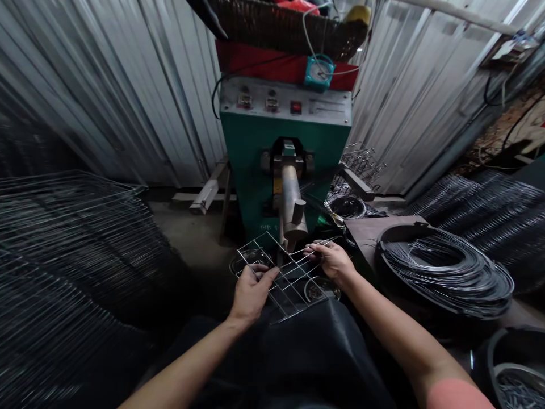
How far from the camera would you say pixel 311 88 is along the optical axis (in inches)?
19.20

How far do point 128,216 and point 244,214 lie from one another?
1.209 ft

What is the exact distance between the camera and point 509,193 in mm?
813

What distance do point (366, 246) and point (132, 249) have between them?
0.753 m

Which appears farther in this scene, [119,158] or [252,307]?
[119,158]

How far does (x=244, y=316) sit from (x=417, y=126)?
5.081 ft

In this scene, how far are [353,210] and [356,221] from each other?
29.5 centimetres

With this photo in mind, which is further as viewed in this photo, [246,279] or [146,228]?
[146,228]

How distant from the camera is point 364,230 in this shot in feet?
2.438

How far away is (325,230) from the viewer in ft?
3.014

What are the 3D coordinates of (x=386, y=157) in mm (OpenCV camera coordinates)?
(855, -476, 1222)

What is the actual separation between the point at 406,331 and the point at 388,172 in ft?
4.752

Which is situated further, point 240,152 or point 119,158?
point 119,158

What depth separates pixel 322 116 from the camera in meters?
0.480

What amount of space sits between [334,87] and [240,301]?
0.703 meters

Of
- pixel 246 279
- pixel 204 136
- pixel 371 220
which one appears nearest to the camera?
pixel 246 279

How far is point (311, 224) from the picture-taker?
0.821m

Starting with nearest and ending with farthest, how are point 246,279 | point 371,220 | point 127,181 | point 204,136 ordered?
point 246,279
point 371,220
point 204,136
point 127,181

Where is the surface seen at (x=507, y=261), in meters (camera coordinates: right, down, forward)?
(1.263, 0.410, 0.723)

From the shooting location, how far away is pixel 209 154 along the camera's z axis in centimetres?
126.1

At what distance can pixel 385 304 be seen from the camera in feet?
0.848

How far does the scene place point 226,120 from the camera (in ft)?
1.648

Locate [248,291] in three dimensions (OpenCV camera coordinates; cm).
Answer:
(-3.7, 19.5, 31.2)
